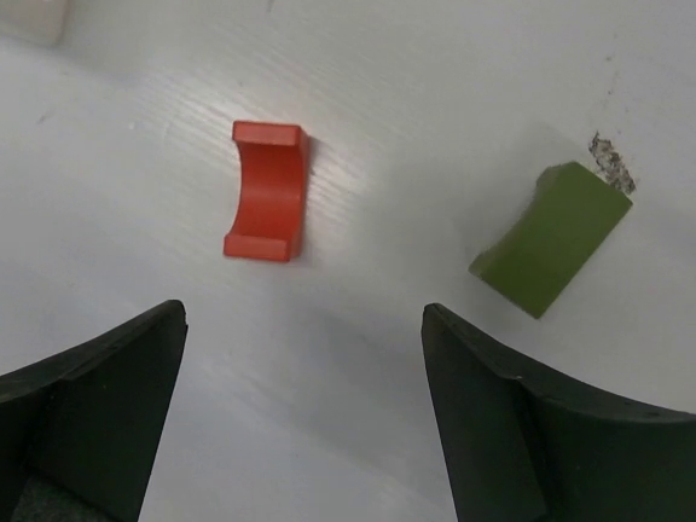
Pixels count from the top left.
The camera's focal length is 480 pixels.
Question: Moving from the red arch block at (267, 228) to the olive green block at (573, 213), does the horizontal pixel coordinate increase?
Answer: yes

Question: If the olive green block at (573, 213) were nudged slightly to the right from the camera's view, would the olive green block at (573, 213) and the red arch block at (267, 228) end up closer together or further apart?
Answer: further apart

